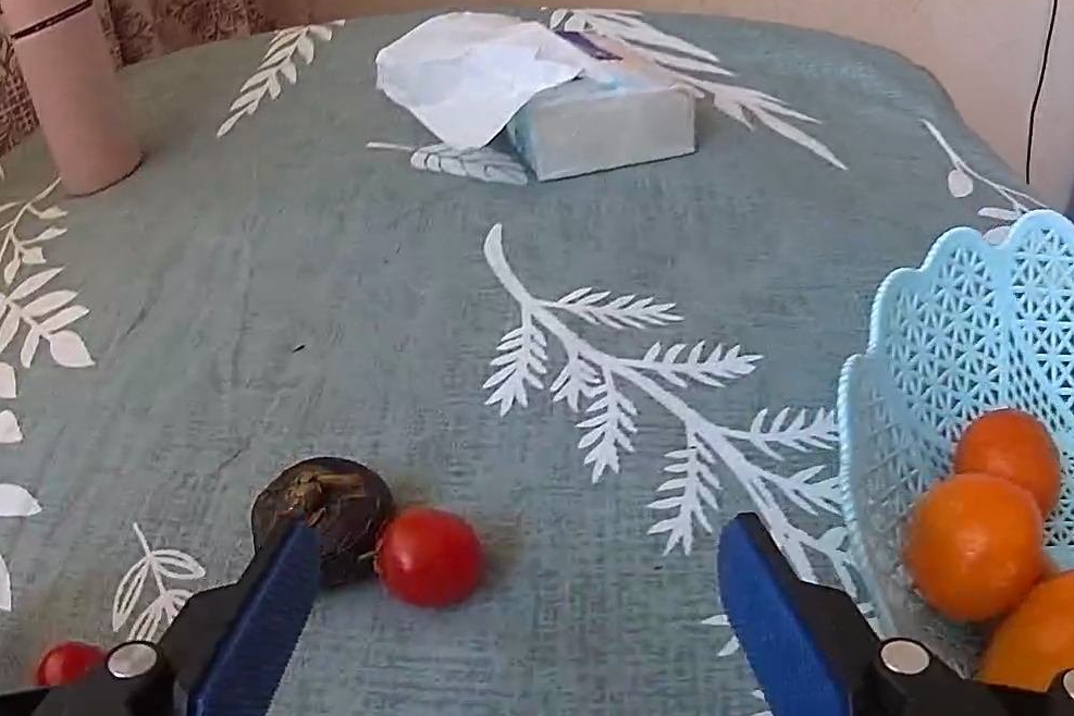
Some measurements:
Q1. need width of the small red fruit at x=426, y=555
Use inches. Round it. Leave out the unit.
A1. 1

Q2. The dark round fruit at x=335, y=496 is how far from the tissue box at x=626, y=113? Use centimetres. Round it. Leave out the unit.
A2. 24

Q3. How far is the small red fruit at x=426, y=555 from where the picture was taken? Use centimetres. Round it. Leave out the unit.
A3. 16

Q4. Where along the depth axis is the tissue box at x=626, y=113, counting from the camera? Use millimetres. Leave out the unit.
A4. 319

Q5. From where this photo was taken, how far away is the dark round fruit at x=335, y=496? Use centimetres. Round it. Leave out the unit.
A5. 18

